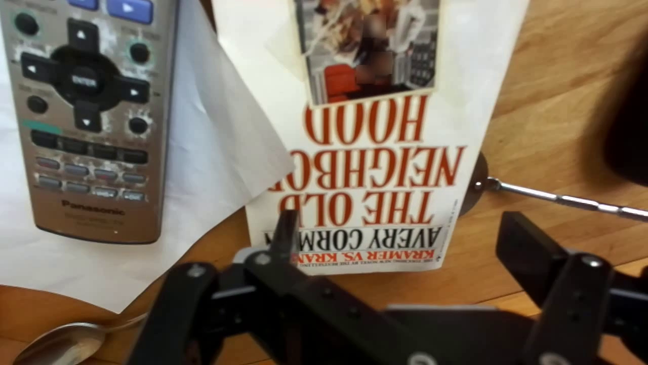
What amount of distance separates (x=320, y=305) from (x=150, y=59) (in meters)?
0.10

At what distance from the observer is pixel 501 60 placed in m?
0.14

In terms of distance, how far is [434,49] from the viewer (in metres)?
0.13

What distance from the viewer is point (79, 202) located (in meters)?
0.15

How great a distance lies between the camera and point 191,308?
92 millimetres

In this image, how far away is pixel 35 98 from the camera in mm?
127

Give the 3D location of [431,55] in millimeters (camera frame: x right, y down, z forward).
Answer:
(37, -46, 133)

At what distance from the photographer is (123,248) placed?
214mm

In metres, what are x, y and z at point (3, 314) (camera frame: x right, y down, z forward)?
(-0.216, 0.087, 0.248)

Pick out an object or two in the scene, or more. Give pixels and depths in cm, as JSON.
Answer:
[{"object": "white book", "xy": [474, 66], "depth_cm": 13.6}, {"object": "white paper sheet", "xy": [217, 167], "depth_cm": 18.0}]

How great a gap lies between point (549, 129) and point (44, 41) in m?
0.21

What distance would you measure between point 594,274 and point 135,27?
0.16m

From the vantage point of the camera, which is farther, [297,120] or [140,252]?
[140,252]

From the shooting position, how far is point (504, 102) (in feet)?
0.56

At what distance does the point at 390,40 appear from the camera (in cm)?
12.9

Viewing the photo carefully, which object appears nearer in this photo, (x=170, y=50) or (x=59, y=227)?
(x=170, y=50)

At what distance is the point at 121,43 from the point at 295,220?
85 mm

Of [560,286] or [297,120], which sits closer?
[560,286]
